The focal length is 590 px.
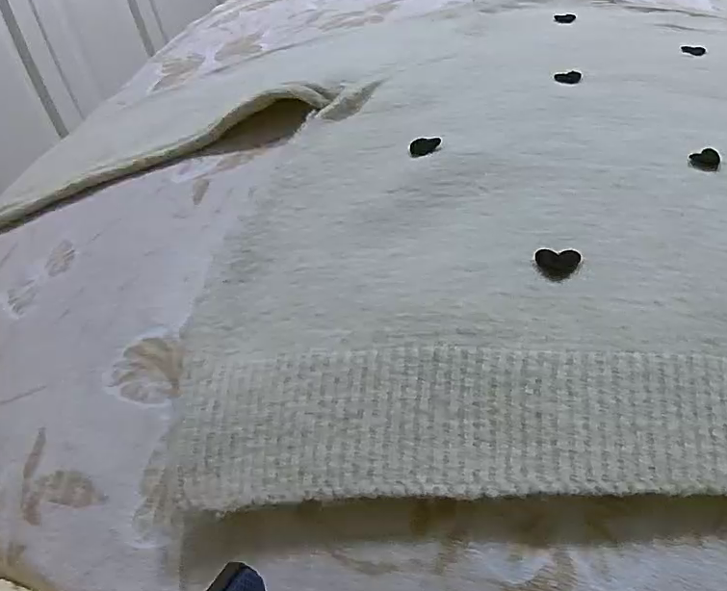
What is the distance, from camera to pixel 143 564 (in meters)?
0.211

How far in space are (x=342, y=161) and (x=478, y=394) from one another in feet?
0.622

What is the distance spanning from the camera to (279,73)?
49.6cm

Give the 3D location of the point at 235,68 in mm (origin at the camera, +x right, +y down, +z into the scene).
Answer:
(-133, -224, 551)

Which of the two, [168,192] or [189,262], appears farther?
[168,192]

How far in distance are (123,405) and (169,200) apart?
0.562 ft

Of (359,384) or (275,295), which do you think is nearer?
(359,384)

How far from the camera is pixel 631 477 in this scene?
6.78 inches

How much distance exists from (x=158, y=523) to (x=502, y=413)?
0.144m

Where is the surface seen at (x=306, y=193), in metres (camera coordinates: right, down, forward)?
(-0.033, -0.057, 0.332)

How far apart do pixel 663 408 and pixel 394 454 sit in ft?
0.318

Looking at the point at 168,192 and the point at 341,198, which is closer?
the point at 341,198

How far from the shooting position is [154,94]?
56.0 cm

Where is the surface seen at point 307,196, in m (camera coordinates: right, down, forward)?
(-0.032, -0.055, 0.329)

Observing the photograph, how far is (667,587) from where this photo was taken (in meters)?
0.154

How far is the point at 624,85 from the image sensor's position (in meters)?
0.365

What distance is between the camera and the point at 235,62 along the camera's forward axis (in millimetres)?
582

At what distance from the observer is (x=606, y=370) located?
0.203 metres

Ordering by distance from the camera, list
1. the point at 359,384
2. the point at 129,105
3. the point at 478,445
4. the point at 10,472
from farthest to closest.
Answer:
1. the point at 129,105
2. the point at 10,472
3. the point at 359,384
4. the point at 478,445

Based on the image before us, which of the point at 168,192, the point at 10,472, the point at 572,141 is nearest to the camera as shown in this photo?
the point at 10,472

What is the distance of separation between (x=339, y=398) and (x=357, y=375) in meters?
0.012

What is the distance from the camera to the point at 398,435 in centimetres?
20.7

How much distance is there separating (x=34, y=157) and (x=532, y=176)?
1.260 m
